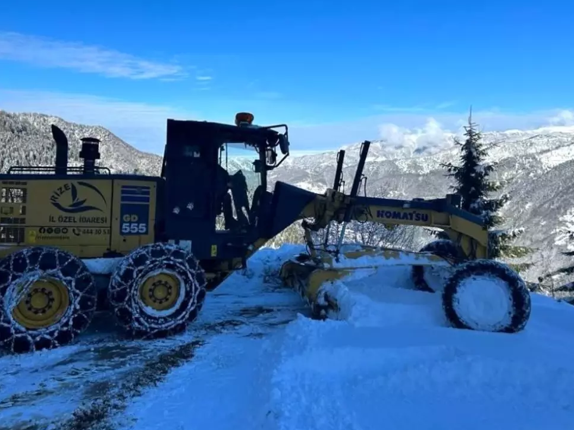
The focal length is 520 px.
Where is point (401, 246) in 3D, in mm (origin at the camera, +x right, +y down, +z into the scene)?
(6066, 1644, 27677)

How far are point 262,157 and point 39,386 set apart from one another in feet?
14.8

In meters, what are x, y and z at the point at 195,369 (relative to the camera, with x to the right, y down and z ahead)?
(-0.95, 1.61, 5.48)

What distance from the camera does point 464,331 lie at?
258 inches

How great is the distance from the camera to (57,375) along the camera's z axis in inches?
214

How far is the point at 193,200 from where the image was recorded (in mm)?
7640

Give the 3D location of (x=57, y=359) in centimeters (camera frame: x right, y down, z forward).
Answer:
(-260, 164, 594)

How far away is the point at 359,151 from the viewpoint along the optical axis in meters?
8.05

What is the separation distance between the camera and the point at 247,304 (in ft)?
28.9

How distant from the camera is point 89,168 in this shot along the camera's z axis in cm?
799

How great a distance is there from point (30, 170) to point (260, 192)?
3.35 m

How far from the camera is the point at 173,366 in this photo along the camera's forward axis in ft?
18.4

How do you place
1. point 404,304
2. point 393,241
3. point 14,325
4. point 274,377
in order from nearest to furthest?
point 274,377 → point 14,325 → point 404,304 → point 393,241

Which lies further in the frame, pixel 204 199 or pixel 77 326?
pixel 204 199

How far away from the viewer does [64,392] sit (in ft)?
16.3

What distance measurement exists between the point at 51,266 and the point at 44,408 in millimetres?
2199

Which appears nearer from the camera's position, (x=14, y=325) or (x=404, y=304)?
(x=14, y=325)

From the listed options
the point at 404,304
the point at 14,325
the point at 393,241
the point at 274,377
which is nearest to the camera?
the point at 274,377

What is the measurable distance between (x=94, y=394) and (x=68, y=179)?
10.7 feet

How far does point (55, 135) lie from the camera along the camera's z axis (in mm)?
7906

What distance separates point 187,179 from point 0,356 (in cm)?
325

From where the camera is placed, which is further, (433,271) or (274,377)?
(433,271)

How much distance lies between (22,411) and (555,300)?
28.5ft
